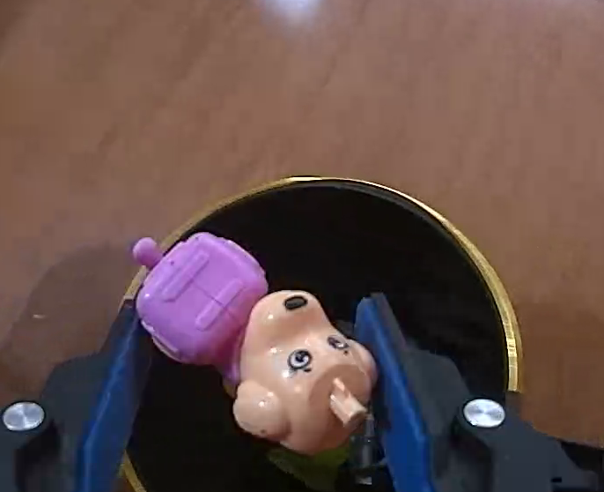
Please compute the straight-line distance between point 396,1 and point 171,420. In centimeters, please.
63.3

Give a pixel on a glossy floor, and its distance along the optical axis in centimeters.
561,26, 64.5 centimetres

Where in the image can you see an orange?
Not in the image.

